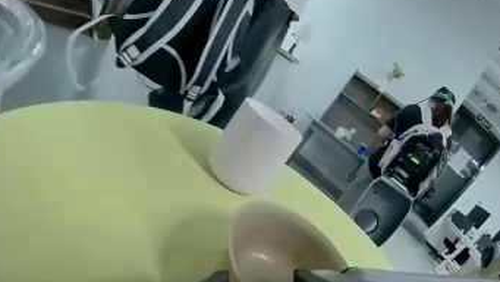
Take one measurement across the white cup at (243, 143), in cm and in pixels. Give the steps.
True span: about 7.5 cm
Opposite edges: (223, 129), (278, 168)
Span in pixels = sqrt((278 - 223)^2 + (168 - 129)^2) = 67 px
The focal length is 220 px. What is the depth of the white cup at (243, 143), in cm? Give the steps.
Depth = focal length * true span / span in pixels = 220 * 7.5 / 67 = 24.6 cm
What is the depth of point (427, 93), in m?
1.664
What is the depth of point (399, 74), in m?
1.656
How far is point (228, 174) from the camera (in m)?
0.242
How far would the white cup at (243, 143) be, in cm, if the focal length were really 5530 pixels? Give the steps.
Depth = focal length * true span / span in pixels = 5530 * 7.5 / 67 = 619.0 cm
